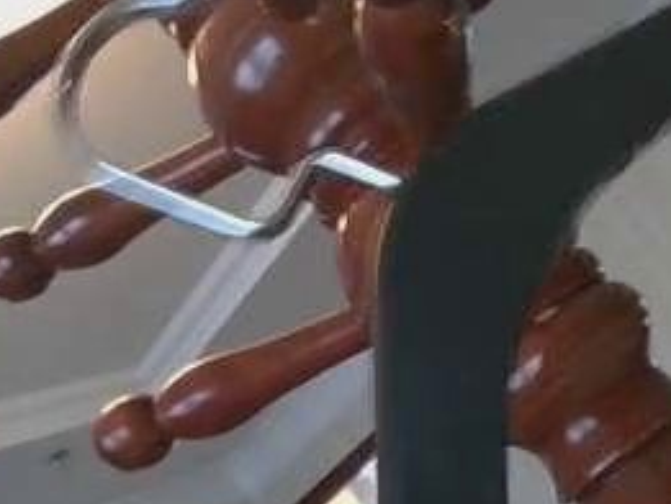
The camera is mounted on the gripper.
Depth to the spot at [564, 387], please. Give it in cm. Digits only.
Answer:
32.0
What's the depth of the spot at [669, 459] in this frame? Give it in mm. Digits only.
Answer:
309
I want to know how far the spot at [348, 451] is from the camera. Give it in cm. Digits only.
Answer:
440.2
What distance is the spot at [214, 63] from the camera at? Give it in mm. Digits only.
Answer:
363
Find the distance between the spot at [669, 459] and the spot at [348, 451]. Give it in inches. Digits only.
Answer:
164.3
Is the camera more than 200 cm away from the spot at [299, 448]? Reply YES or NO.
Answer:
YES.
